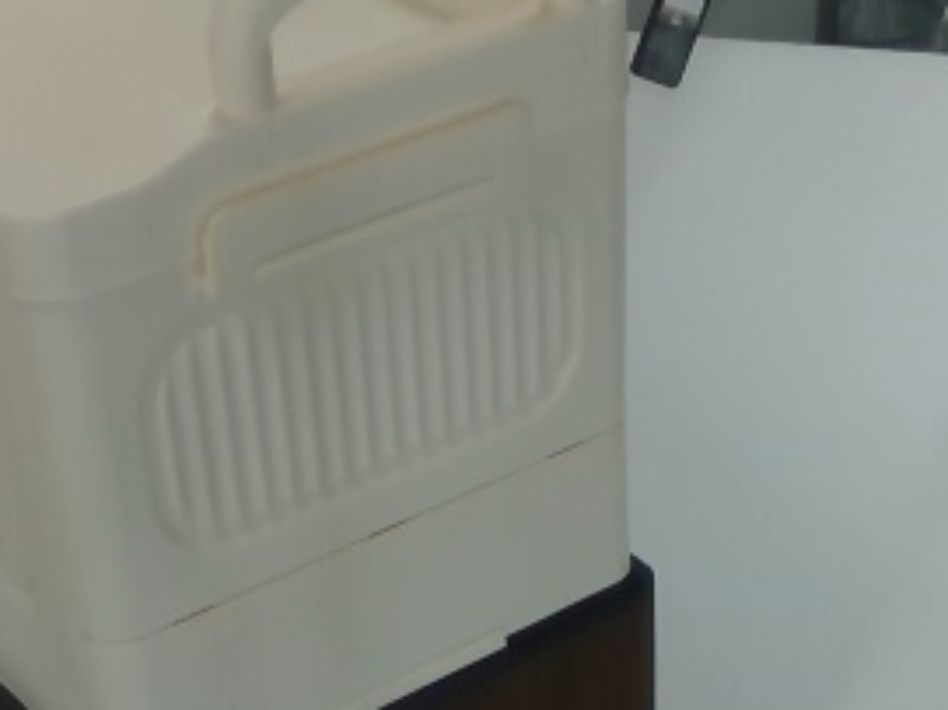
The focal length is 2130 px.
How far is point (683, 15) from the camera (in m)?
0.870
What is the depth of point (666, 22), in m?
0.871
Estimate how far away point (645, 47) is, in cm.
88.2
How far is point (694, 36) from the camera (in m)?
0.879
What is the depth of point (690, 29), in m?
0.872
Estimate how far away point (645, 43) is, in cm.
88.2
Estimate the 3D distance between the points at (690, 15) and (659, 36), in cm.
1.5
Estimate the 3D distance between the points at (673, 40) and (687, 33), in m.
0.007
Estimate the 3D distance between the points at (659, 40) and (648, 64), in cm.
1.3
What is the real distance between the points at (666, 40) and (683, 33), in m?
0.008
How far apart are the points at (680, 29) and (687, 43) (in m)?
0.006
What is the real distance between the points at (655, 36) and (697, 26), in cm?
1.9
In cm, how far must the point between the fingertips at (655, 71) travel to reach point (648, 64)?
0.9
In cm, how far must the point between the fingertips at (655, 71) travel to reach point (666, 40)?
1.9
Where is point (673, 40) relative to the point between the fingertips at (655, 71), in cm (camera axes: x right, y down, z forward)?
0.5, -0.9, -1.7
